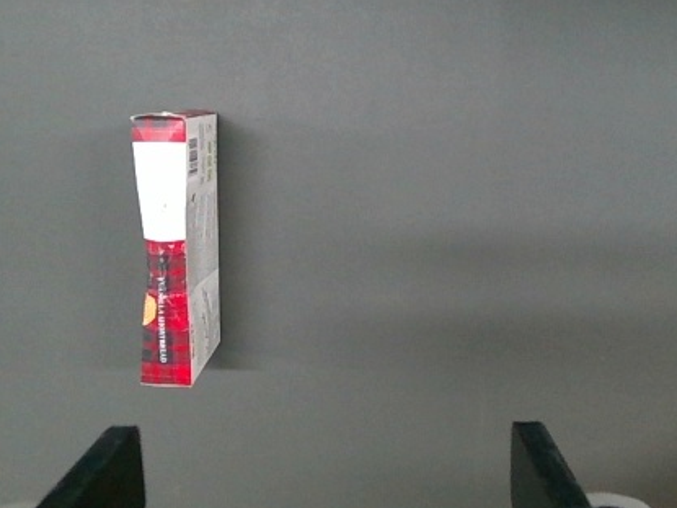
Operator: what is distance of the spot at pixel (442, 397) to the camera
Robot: 22.5in
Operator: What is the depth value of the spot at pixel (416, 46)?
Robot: 19.7in
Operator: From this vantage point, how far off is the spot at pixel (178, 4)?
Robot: 19.7in
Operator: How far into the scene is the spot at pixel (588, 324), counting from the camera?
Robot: 21.7in
